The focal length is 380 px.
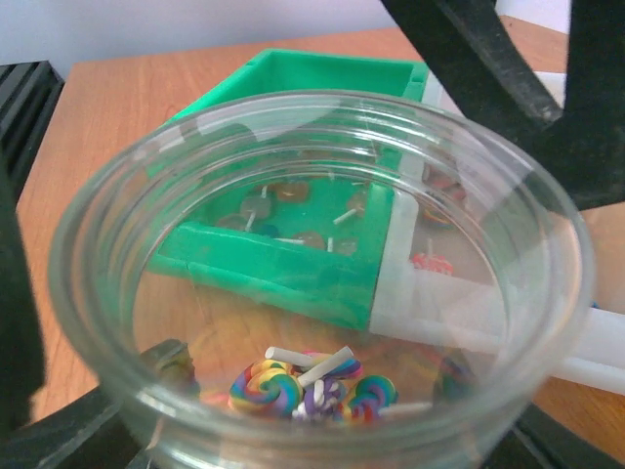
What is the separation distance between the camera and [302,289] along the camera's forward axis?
171 millimetres

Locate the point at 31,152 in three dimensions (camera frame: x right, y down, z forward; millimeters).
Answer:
(-276, -79, 371)

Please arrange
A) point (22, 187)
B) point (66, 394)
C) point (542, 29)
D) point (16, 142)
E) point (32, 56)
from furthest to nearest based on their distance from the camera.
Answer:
point (542, 29) > point (32, 56) > point (16, 142) > point (22, 187) > point (66, 394)

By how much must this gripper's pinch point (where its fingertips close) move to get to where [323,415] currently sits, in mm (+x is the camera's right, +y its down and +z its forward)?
(2, 16, 9)

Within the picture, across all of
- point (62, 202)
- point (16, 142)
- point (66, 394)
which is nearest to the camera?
point (66, 394)

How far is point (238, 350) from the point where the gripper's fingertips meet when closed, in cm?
9.3

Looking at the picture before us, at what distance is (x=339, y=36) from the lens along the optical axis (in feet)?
1.921

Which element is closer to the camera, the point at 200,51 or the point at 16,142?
the point at 16,142

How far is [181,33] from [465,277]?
585 mm

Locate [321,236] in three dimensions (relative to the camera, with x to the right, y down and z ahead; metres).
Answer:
(0.005, 0.002, 0.225)

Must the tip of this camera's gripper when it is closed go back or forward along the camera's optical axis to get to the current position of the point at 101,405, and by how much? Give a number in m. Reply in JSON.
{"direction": "back", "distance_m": 0.034}

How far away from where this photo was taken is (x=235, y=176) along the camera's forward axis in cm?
12.5

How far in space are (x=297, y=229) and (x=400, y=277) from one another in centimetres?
9.1

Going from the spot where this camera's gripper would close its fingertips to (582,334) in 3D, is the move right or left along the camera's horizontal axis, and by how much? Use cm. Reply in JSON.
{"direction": "right", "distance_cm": 10.0}

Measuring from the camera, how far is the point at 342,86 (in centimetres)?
27.0

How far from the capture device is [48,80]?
51.3cm

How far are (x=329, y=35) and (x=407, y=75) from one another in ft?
1.309

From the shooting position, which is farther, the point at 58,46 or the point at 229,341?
the point at 58,46

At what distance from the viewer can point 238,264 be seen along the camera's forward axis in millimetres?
177

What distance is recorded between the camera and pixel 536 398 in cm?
16.5

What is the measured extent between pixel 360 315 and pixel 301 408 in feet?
0.220

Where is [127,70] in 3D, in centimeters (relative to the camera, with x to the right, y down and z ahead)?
(-24.0, -21.0, 48.9)

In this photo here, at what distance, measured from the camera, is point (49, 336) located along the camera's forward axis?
0.629 ft

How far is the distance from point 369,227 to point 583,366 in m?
0.094

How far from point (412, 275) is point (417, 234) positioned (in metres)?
0.017

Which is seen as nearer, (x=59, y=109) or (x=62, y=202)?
(x=62, y=202)

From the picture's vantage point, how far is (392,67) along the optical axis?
25.1 cm
